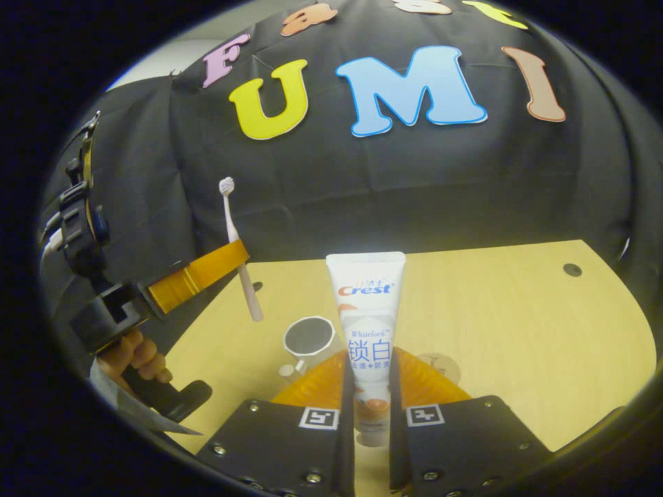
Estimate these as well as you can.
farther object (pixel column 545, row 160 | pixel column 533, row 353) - Pixel column 545, row 160
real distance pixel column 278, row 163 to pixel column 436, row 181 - 474 mm
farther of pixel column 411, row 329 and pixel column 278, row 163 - Pixel column 278, row 163
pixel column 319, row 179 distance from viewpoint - 627 mm
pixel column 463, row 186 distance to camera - 465 mm
